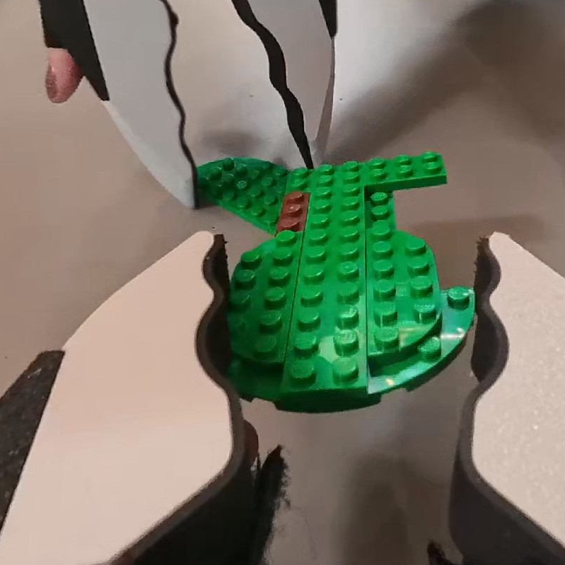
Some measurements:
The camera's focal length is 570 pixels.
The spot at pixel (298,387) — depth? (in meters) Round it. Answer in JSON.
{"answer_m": 0.11}
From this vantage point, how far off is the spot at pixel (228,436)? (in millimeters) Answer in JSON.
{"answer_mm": 78}
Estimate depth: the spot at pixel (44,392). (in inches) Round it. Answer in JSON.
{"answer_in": 3}
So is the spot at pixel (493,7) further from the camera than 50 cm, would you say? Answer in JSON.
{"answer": false}
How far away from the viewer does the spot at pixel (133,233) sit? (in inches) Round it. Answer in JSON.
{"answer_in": 10}
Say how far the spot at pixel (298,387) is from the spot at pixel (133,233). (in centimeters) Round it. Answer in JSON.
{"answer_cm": 16}
